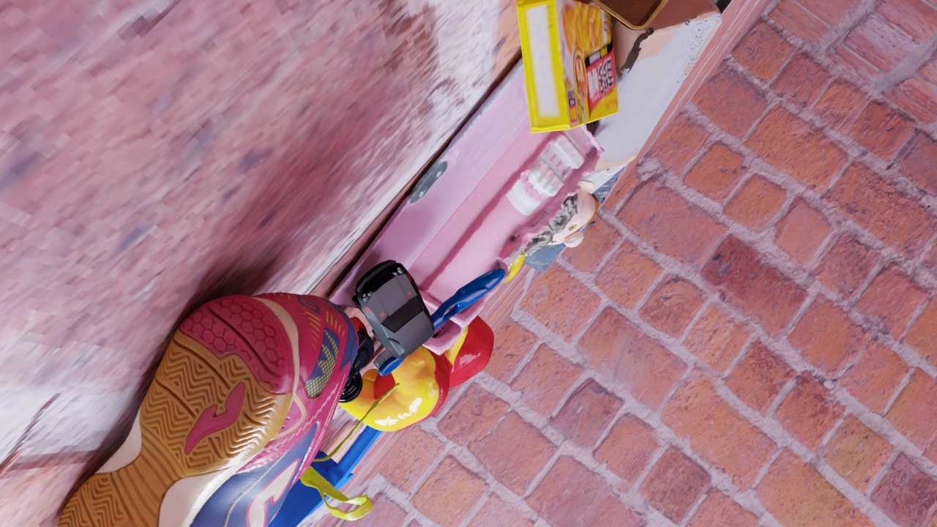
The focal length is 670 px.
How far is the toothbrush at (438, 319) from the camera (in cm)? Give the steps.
Opposite edges: (378, 369), (500, 268)
Physical span across the line of sight ≈ 12.6 cm
Apparent span = sqrt((500 - 378)^2 + (369 - 268)^2) = 158 px
Distance from the camera = focal length * physical span / apparent span = 670 * 12.6 / 158 = 53.4 cm
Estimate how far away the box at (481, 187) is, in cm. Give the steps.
Opposite edges: (523, 69), (331, 300)
Physical span across the line of sight ≈ 23.6 cm
Apparent span = sqrt((523 - 331)^2 + (300 - 69)^2) = 300 px
Distance from the camera = focal length * physical span / apparent span = 670 * 23.6 / 300 = 52.7 cm
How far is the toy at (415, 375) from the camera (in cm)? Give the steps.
Opposite edges: (342, 408), (493, 334)
Physical span across the line of sight ≈ 18.9 cm
Apparent span = sqrt((493 - 342)^2 + (408 - 334)^2) = 168 px
Distance from the camera = focal length * physical span / apparent span = 670 * 18.9 / 168 = 75.4 cm
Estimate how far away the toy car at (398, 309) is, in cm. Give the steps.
Opposite edges: (370, 269), (419, 347)
Physical span across the line of sight ≈ 6.5 cm
Apparent span = sqrt((419 - 370)^2 + (347 - 269)^2) = 92 px
Distance from the camera = focal length * physical span / apparent span = 670 * 6.5 / 92 = 47.3 cm
